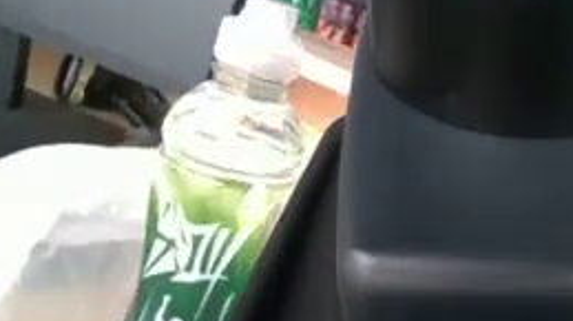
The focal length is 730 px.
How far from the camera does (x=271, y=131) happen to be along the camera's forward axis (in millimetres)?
354

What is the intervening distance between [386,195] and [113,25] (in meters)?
0.739

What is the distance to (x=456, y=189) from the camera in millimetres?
65

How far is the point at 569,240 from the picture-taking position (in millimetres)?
59

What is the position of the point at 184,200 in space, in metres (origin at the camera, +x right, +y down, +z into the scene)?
(-0.045, 0.019, 0.360)

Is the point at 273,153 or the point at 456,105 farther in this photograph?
the point at 273,153

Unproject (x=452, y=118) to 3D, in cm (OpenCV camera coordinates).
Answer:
(1.6, -0.4, 7.1)

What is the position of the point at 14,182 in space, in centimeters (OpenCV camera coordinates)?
(-12.2, 1.0, 36.9)

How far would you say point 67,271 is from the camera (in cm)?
39.2

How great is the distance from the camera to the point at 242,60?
351 mm

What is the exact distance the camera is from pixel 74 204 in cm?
38.2

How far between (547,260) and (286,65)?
299 millimetres

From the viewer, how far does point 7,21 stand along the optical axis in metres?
0.827

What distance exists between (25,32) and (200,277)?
531 millimetres

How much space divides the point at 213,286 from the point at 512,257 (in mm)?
322

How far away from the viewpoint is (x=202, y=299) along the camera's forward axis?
0.373m

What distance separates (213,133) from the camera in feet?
1.157

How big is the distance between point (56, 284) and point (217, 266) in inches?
3.22

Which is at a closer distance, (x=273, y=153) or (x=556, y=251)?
(x=556, y=251)
